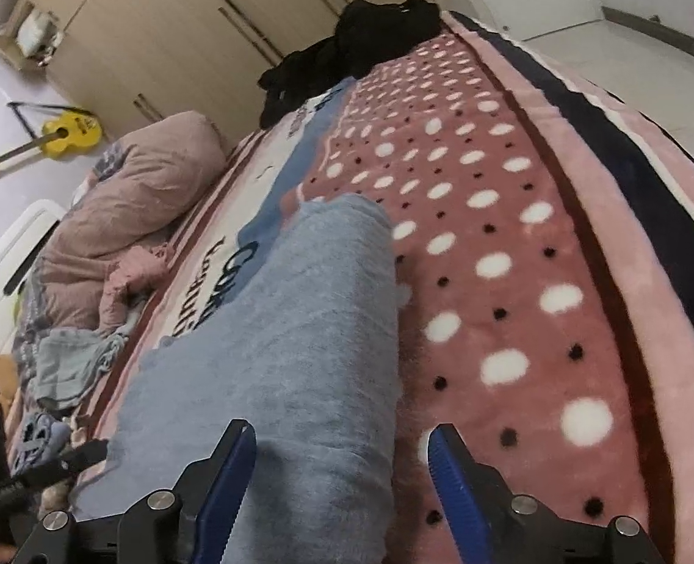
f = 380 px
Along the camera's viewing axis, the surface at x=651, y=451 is 82 millimeters out.
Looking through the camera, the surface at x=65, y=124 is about 1751 millimeters away.
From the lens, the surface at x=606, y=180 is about 175 millimeters away.
